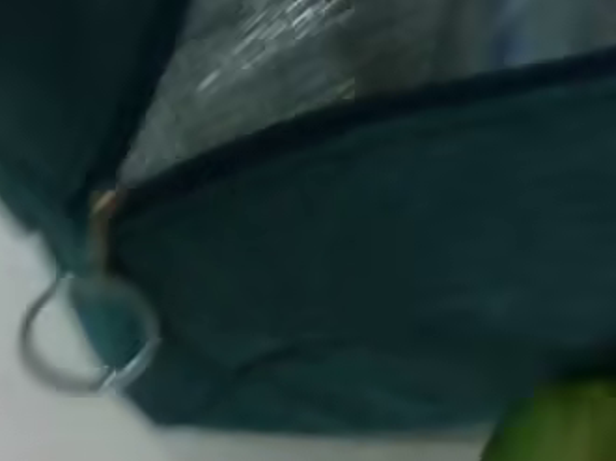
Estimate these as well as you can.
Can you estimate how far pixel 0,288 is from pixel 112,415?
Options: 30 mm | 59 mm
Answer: 59 mm
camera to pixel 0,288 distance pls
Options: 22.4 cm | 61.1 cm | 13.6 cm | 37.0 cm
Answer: 37.0 cm
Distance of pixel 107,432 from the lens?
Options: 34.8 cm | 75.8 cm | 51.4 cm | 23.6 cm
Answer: 34.8 cm
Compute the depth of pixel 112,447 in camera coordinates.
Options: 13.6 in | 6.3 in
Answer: 13.6 in
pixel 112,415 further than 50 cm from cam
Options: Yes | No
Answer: No
